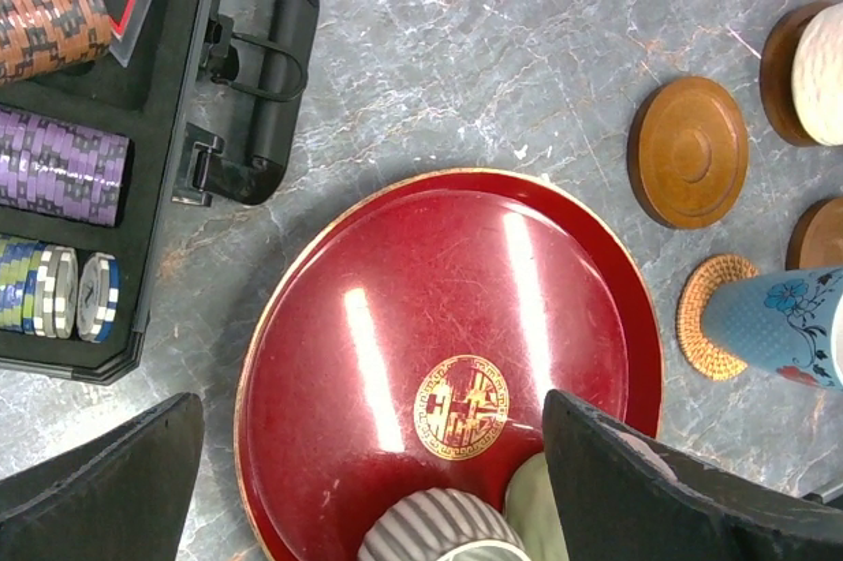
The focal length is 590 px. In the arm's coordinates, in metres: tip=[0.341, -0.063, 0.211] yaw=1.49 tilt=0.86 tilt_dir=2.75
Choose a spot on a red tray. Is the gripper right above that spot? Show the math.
Red tray: at (458, 303)
Where the gripper would land: (259, 341)
Error right in the picture ≈ 0.131 m
Error up in the picture ≈ 0.018 m
Picture right, in the arm's axes = (cos(yaw), sin(yaw)) = (cos(1.49), sin(1.49)) = (0.081, 0.997)
Picture up, in the arm's axes = (-sin(yaw), cos(yaw)) = (-0.997, 0.081)
Move = error right * picture right + error up * picture up = 0.131 * (0.081, 0.997) + 0.018 * (-0.997, 0.081) = (-0.007, 0.132) m
New position = tip + move = (0.341, -0.063) + (-0.007, 0.132) = (0.334, 0.069) m
Distance to move = sqrt((-0.007)^2 + 0.132^2) = 0.132 m
Lined up (within 0.02 m)? 0.132 >= 0.02, so no
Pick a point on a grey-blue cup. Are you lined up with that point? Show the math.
Grey-blue cup: at (816, 324)
Where the gripper would land: (259, 341)
Error right in the picture ≈ 0.330 m
Error up in the picture ≈ 0.005 m
Picture right, in the arm's axes = (cos(yaw), sin(yaw)) = (cos(1.49), sin(1.49)) = (0.081, 0.997)
Picture up, in the arm's axes = (-sin(yaw), cos(yaw)) = (-0.997, 0.081)
Move = error right * picture right + error up * picture up = 0.330 * (0.081, 0.997) + 0.005 * (-0.997, 0.081) = (0.022, 0.329) m
New position = tip + move = (0.341, -0.063) + (0.022, 0.329) = (0.363, 0.266) m
Distance to move = sqrt(0.022^2 + 0.329^2) = 0.330 m
Lined up (within 0.02 m)? 0.330 >= 0.02, so no
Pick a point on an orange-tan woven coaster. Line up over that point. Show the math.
Orange-tan woven coaster: at (723, 269)
Where the gripper would land: (259, 341)
Error right in the picture ≈ 0.365 m
Error up in the picture ≈ 0.041 m
Picture right, in the arm's axes = (cos(yaw), sin(yaw)) = (cos(1.49), sin(1.49)) = (0.081, 0.997)
Picture up, in the arm's axes = (-sin(yaw), cos(yaw)) = (-0.997, 0.081)
Move = error right * picture right + error up * picture up = 0.365 * (0.081, 0.997) + 0.041 * (-0.997, 0.081) = (-0.011, 0.367) m
New position = tip + move = (0.341, -0.063) + (-0.011, 0.367) = (0.330, 0.304) m
Distance to move = sqrt((-0.011)^2 + 0.367^2) = 0.367 m
Lined up before the move (within 0.02 m)? 0.367 >= 0.02, so no
